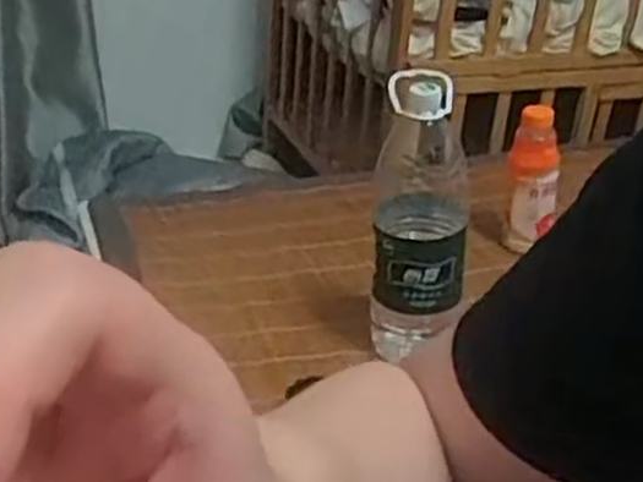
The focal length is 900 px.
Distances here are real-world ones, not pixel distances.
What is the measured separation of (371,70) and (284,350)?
71.7 cm

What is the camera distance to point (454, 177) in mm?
948

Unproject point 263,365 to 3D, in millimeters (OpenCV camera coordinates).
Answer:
(-65, 140, 1018)

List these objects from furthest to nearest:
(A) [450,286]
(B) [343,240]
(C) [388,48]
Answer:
1. (C) [388,48]
2. (B) [343,240]
3. (A) [450,286]

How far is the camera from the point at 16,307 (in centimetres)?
12.4

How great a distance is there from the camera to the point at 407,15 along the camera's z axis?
5.060ft

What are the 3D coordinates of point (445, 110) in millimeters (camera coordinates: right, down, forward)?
(126, -133, 928)

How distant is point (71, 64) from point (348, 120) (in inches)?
25.58

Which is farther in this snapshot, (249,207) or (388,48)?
(388,48)

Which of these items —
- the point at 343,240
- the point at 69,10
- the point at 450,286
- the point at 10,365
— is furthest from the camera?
the point at 69,10

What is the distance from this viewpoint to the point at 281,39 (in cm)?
200.7

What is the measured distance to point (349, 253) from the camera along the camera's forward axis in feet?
4.092

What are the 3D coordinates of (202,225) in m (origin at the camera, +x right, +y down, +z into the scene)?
(-0.170, -0.022, 1.284)

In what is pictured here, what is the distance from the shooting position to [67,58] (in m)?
2.026

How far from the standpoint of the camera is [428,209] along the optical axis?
1.014 metres

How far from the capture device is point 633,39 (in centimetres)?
164.4

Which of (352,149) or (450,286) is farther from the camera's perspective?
(352,149)

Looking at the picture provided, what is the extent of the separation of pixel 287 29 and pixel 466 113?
56.4 cm

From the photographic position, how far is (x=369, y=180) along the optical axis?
1401 millimetres

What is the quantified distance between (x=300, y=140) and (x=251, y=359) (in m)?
1.125

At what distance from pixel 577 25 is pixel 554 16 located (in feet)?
0.167

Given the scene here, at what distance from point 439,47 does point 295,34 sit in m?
0.516
